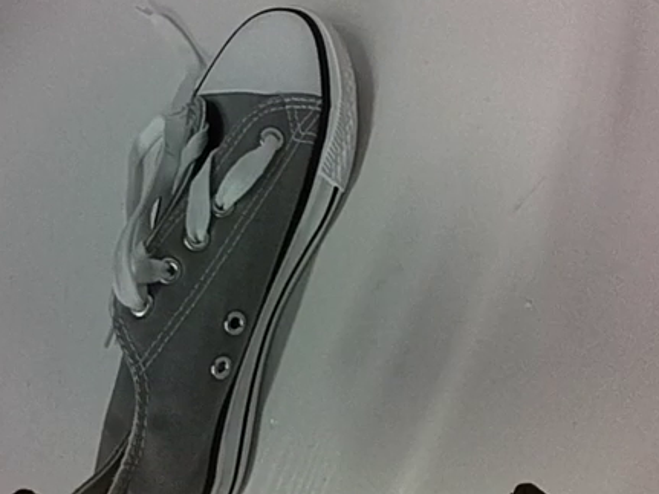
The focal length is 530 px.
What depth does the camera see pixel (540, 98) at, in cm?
21.8 centimeters.
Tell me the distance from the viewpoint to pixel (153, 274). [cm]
20.2 centimeters.
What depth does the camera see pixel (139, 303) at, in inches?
7.9 inches.
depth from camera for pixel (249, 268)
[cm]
19.9 centimeters.
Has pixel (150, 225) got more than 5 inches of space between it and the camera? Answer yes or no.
Yes.
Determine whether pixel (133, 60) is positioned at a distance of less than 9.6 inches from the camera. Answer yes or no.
No.
